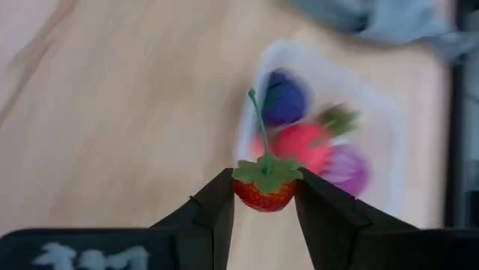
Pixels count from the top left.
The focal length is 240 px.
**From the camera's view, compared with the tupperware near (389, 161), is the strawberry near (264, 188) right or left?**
left

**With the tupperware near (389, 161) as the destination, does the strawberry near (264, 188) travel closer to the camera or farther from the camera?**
farther

